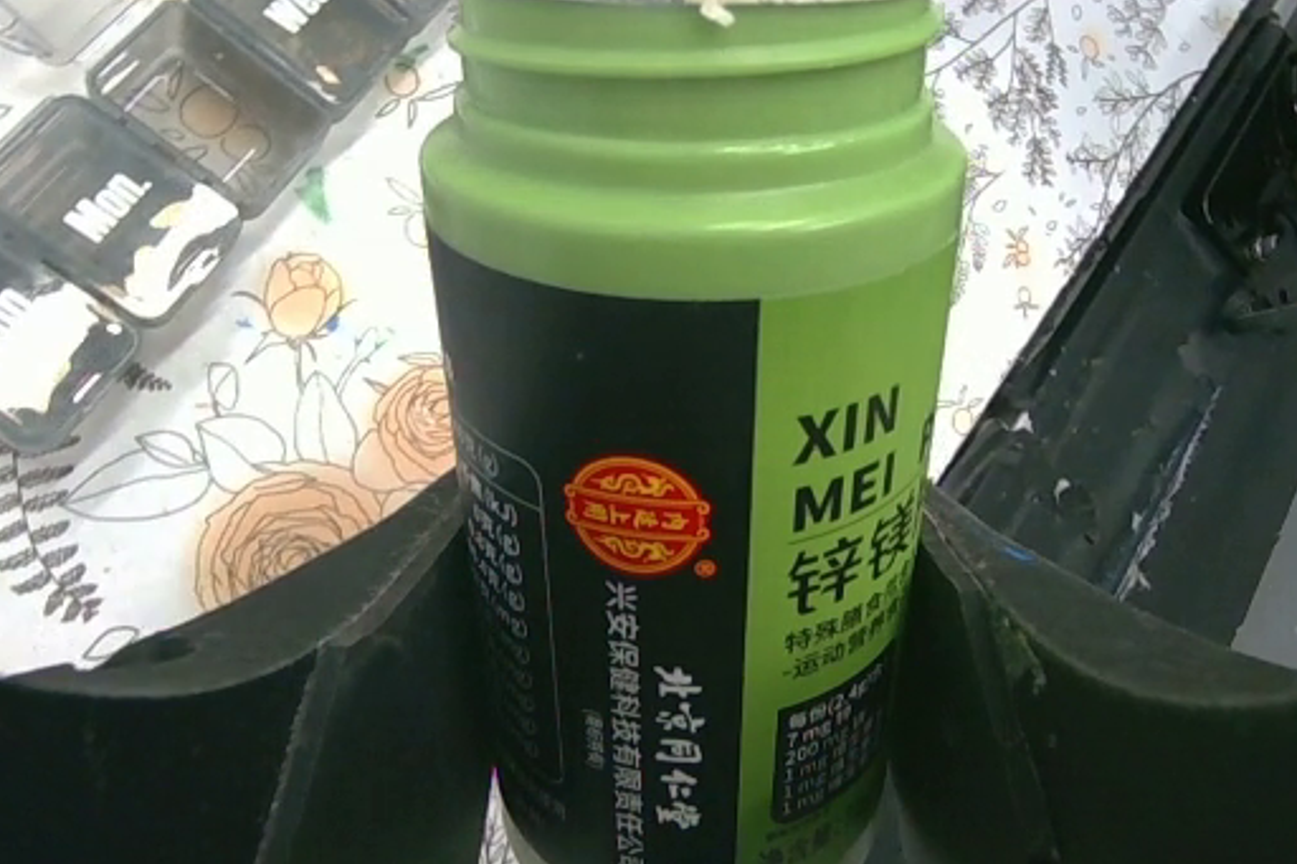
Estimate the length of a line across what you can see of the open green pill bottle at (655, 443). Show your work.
Actual size ≈ 4.4 cm
Endpoints: (457, 443), (928, 443)
Size in the image = 928 − 457 = 471 px
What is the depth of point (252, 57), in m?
0.197
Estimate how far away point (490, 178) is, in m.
0.077
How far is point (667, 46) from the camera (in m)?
0.068
